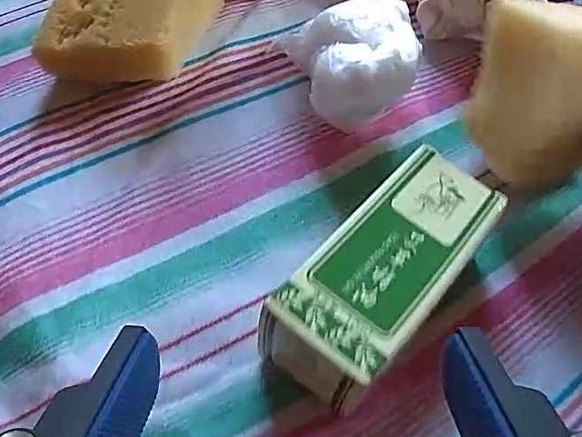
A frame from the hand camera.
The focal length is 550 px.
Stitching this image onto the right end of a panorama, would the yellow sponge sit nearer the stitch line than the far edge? No.
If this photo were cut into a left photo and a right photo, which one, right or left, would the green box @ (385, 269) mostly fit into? Right.
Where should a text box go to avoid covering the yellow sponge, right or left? Left.
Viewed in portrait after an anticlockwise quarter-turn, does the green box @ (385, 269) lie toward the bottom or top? Top.
